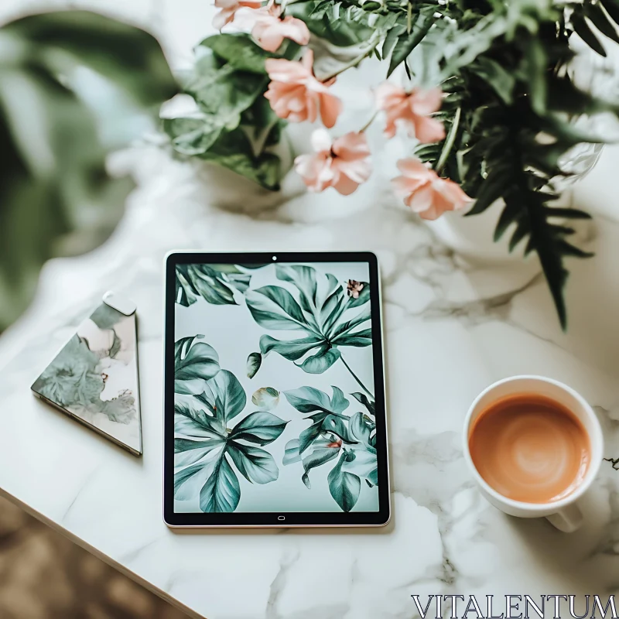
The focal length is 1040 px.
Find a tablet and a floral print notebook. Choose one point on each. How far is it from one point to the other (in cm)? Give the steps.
Tablet: at (275, 391), depth: about 86.8 cm
Floral print notebook: at (98, 377), depth: about 86.7 cm
Gap across the image: about 14.8 cm
Depth gap = 86.8 - 86.7 = 0.1 cm
Total distance = sqrt(gap across the image^2 + depth gap^2) = sqrt(14.8^2 + 0.1^2) = 14.8 cm
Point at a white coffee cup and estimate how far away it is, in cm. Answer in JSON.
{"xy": [569, 401], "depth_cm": 81.5}
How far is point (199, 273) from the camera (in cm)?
89.4
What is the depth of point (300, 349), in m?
0.878
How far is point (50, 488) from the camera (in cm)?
84.5
